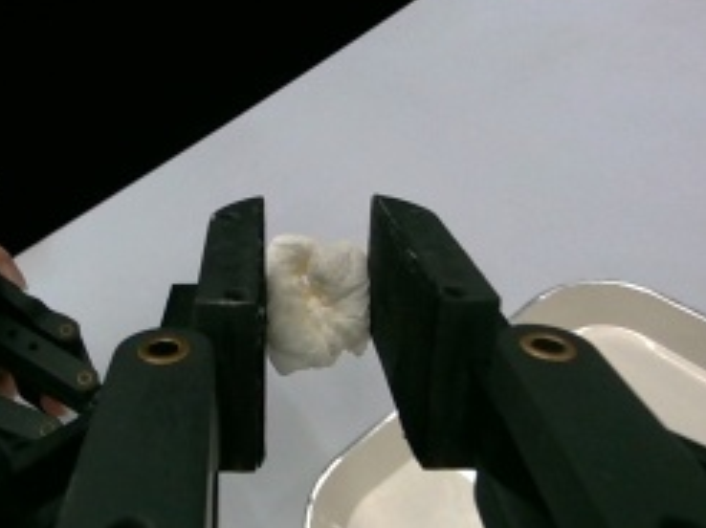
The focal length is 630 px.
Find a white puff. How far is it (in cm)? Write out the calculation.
Location: (314, 271)
Edges: (318, 242), (318, 365)
Apparent span = 365 - 242 = 123 px
Real span ≈ 1.9 cm
Depth = focal length · real span / apparent span = 630 · 1.9 / 123 = 9.7 cm
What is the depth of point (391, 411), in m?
0.23
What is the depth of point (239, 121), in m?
0.51
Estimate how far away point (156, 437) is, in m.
0.06
